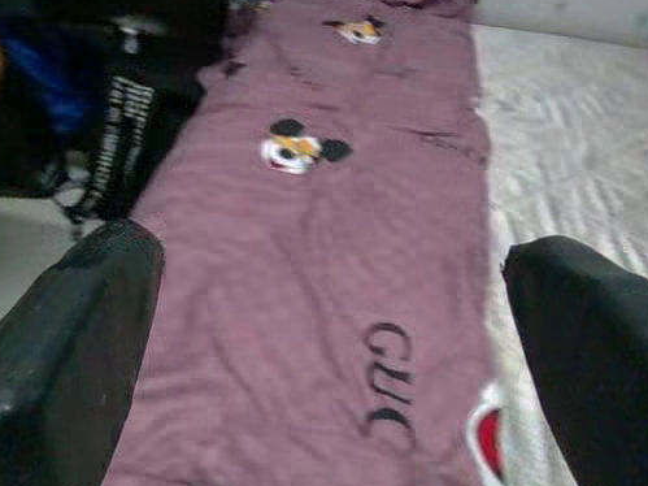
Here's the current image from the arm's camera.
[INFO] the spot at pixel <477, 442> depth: 448 millimetres
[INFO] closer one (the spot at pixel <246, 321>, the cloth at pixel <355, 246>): the spot at pixel <246, 321>
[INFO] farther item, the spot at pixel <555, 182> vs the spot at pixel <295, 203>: the spot at pixel <555, 182>
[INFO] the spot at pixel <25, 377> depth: 55 millimetres
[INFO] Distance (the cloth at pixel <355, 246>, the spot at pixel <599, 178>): 452 millimetres
